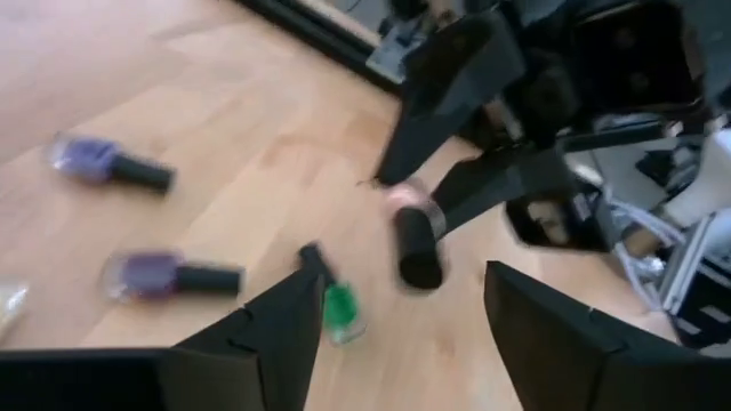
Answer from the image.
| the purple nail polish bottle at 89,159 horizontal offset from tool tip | left by 0.17m |
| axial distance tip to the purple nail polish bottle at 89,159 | 0.10m |
